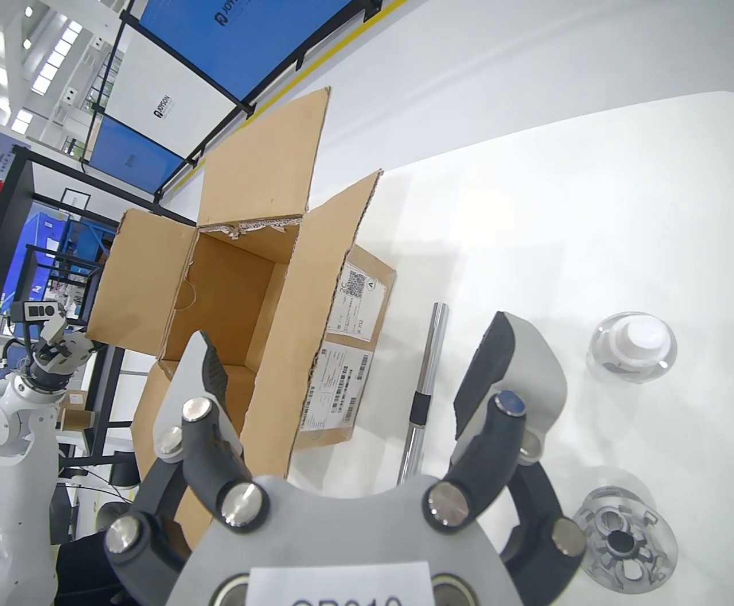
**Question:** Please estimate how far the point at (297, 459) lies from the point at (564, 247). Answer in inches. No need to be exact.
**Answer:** Straight line: 17 in.

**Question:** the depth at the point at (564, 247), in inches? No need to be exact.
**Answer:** 10 in.

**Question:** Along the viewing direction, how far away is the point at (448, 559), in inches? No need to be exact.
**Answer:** Roughly 2 in.

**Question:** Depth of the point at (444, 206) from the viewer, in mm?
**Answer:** Estimated at 341 mm.

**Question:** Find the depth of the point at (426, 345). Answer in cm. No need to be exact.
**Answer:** Roughly 30 cm from the viewpoint.

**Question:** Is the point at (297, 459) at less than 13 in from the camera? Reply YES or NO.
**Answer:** NO

